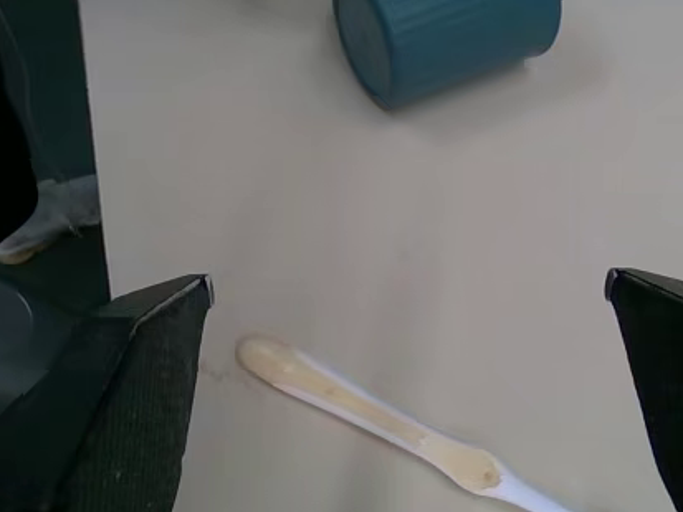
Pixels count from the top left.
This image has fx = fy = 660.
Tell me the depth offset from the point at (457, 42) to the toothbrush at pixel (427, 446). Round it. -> about -2 inches
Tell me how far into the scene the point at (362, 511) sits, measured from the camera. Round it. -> about 9 inches
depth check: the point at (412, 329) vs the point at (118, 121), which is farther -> the point at (118, 121)
